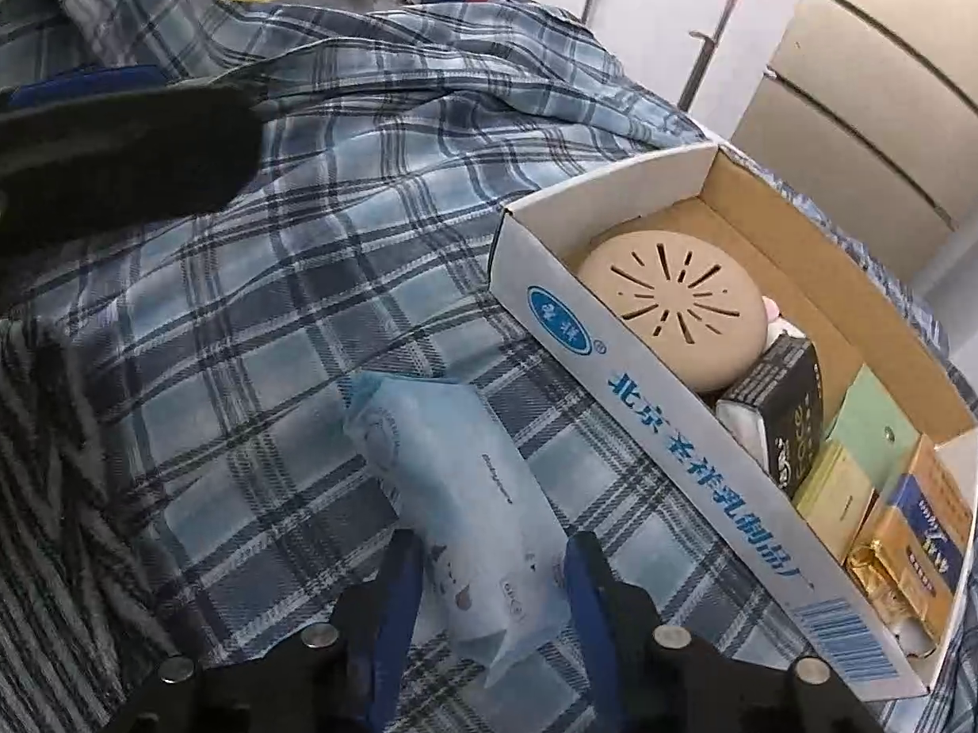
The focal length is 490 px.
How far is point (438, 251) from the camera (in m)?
0.20
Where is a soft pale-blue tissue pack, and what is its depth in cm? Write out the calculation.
Pixel: (459, 493)
Edge pixels: (402, 376), (538, 646)
Size in the image = √((538 - 402)² + (646 - 376)²) = 302 px
Actual size ≈ 7.8 cm
Depth = focal length · actual size / size in the image = 490 · 7.8 / 302 = 12.7 cm
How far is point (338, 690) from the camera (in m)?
0.07
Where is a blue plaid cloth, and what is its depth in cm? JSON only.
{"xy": [300, 303], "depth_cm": 17.5}
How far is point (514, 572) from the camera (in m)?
0.11
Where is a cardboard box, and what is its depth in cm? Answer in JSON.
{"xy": [657, 406], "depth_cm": 14.8}
